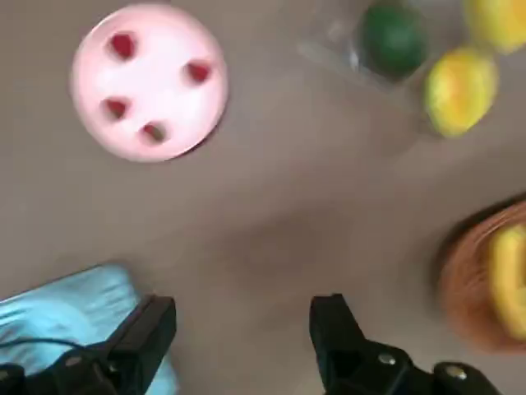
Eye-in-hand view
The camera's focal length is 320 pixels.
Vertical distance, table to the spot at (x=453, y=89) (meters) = 0.083
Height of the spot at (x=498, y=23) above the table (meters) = 0.129
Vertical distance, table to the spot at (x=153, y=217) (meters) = 0.000
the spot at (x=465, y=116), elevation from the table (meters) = 0.083
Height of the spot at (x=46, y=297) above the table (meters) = 0.176
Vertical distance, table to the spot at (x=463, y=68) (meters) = 0.084
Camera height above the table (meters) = 0.484
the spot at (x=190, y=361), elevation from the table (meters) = 0.000
